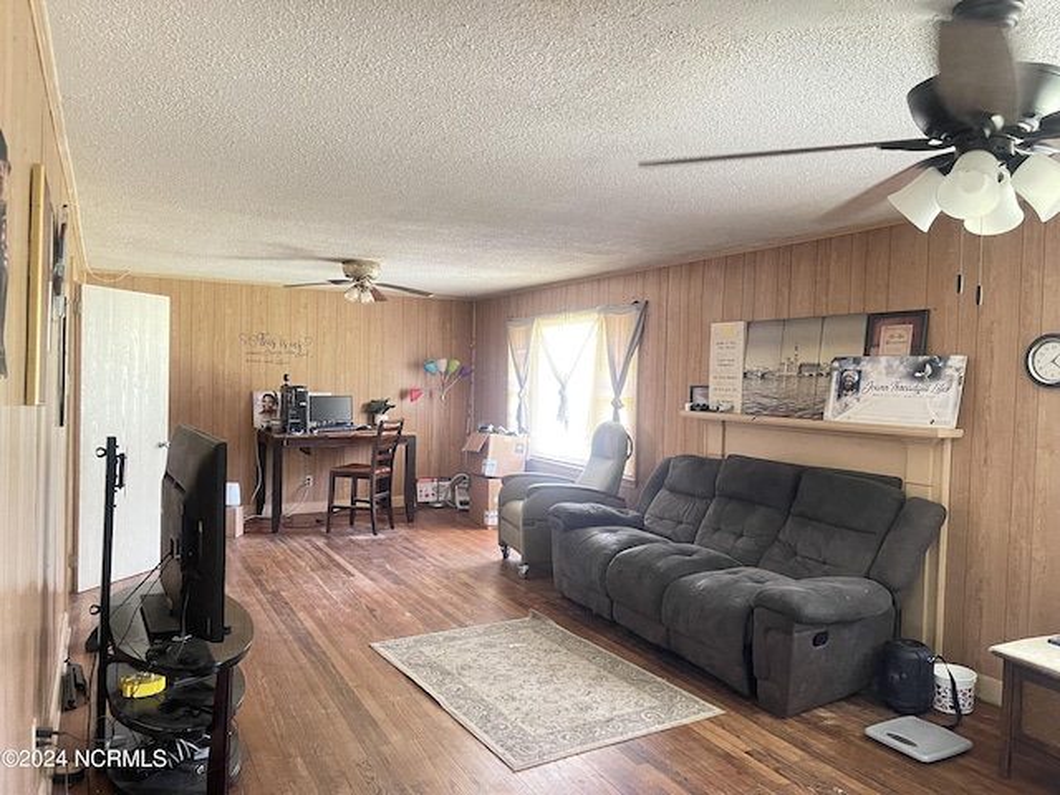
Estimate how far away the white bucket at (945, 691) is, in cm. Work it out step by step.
Endpoints: (950, 663), (950, 715)
Real size ≈ 22.4 cm
Size in the image = 715 − 663 = 52 px
Focal length ≈ 740 px
Distance = focal length × real size ÷ size in the image = 740 × 22.4 ÷ 52 = 318.8 cm
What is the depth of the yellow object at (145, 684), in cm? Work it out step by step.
Endpoints: (119, 687), (166, 682)
Real size ≈ 15.0 cm
Size in the image = √((166 − 119)² + (687 − 682)²) = 47 px
Distance = focal length × real size ÷ size in the image = 740 × 15.0 ÷ 47 = 236.2 cm
